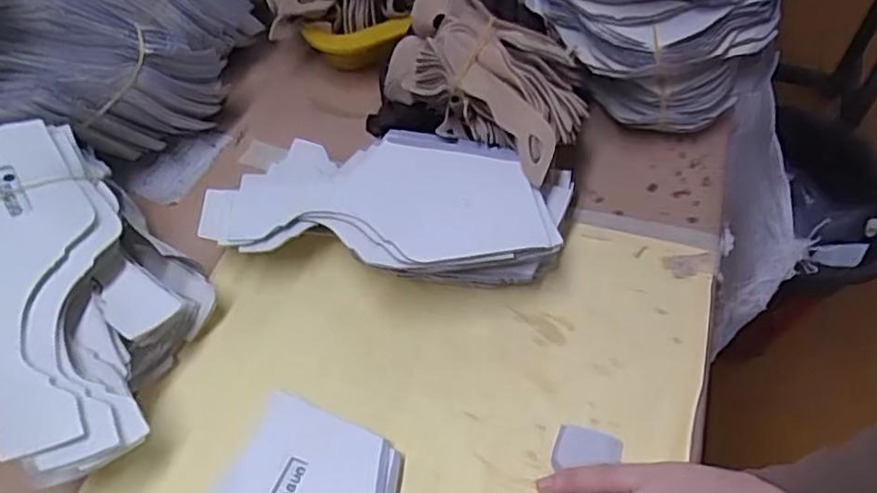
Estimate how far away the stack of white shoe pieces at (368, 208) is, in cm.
42.6
